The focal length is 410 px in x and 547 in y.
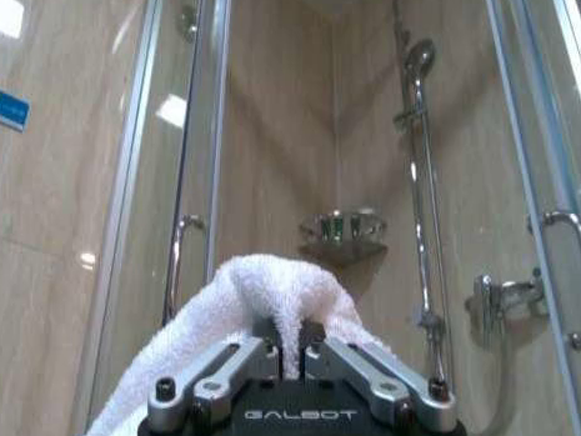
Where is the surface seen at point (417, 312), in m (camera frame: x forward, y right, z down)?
(1.097, 0.329, 0.184)

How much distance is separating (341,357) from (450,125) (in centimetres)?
121.5

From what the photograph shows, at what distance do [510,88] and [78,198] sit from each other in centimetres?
92.4

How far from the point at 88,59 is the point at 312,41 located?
0.950 meters

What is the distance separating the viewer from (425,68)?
1367 millimetres

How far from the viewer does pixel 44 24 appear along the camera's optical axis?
3.268 ft

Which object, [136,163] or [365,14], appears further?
[365,14]

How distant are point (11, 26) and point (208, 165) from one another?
2.179 feet

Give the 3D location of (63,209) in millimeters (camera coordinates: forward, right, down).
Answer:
(928, -541, -16)

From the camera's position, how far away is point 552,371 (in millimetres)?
888

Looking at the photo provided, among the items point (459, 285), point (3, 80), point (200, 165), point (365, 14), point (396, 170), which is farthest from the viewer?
point (365, 14)

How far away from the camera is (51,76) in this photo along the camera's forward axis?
98.0 centimetres

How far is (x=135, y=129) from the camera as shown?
41.71 inches

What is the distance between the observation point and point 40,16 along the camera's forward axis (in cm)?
99.3

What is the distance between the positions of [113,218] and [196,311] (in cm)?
86.3

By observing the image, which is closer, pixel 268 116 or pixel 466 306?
pixel 466 306

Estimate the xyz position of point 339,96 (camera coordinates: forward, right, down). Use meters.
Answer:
(1.692, 0.195, -0.380)

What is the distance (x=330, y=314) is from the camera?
215 mm

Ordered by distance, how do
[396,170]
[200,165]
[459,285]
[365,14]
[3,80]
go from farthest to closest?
[365,14] > [396,170] > [459,285] > [3,80] > [200,165]

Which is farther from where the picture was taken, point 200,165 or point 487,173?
point 487,173

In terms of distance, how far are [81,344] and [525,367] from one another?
980mm

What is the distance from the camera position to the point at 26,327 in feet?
2.700

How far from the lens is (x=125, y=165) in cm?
102.6
